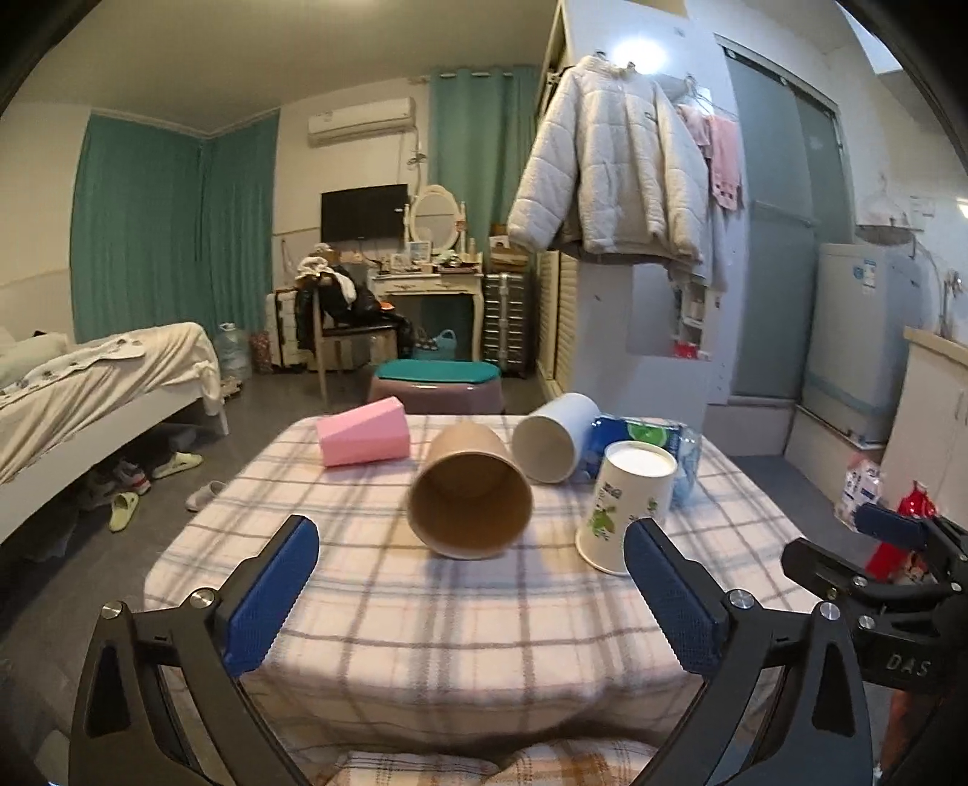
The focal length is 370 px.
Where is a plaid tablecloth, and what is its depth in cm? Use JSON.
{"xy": [424, 617], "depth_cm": 21.1}
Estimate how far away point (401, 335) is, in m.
1.869
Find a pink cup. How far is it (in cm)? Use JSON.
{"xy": [363, 433], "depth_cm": 38.0}
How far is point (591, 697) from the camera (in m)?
0.157
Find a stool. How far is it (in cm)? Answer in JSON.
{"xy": [439, 387], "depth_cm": 84.3}
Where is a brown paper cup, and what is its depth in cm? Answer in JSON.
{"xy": [469, 490], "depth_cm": 32.8}
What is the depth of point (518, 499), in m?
0.275
